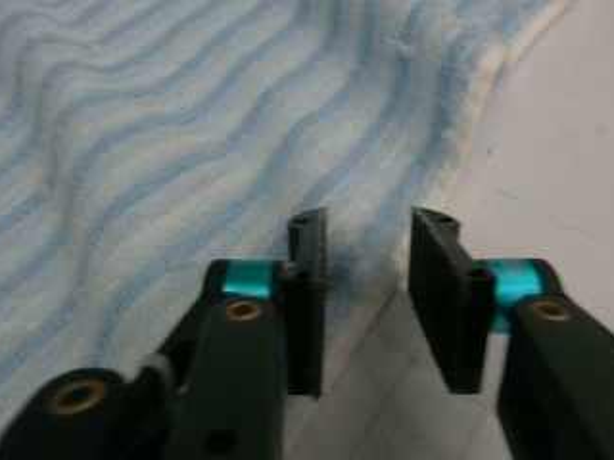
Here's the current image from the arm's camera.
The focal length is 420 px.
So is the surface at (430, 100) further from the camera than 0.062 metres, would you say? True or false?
true

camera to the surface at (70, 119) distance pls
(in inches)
Approximately 5.7 inches.

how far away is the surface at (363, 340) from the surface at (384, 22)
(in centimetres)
It's about 11.5 centimetres.

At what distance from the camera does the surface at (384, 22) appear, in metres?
0.151 metres or so.

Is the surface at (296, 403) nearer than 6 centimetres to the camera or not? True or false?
false

